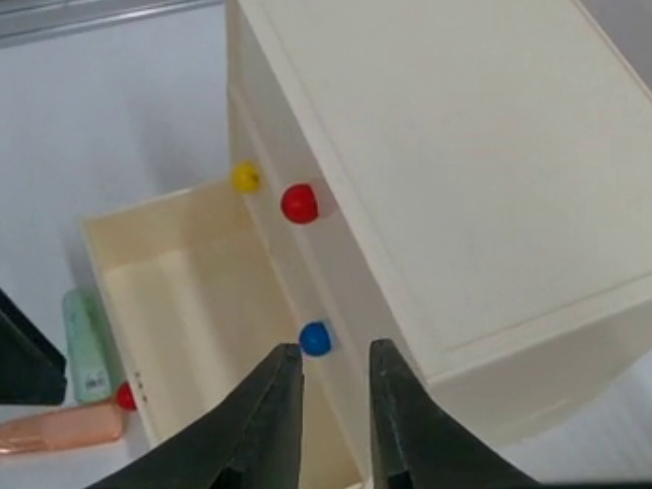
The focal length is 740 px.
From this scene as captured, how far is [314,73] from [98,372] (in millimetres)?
269

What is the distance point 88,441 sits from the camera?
1.525 feet

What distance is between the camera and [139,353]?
1.661 feet

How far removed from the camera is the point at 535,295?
11.11 inches

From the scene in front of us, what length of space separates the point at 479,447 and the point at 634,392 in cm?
49.0

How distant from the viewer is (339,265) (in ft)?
1.067

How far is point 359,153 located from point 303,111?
1.27 inches

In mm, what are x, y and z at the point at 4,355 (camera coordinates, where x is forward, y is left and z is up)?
(316, 136, -47)

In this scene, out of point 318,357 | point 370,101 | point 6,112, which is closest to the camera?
point 370,101

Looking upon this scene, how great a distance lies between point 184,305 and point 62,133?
0.601ft

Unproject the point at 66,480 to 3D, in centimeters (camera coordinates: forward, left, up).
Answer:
(46.0, 16.1, -14.7)

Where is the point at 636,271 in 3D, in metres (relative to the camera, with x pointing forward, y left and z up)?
(0.292, -0.126, -0.011)

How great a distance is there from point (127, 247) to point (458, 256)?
11.78 inches

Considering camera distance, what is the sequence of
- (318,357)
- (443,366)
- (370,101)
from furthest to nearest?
1. (318,357)
2. (370,101)
3. (443,366)

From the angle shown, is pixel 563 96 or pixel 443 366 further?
pixel 563 96

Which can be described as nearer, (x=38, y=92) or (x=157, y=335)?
(x=157, y=335)

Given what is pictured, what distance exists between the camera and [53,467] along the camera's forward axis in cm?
46.3

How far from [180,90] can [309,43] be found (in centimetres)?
31.4

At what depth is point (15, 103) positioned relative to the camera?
60.8 centimetres

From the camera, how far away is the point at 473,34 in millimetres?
356

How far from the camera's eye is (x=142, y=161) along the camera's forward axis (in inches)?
23.22

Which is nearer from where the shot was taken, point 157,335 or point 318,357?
point 318,357

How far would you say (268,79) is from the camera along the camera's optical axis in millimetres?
345
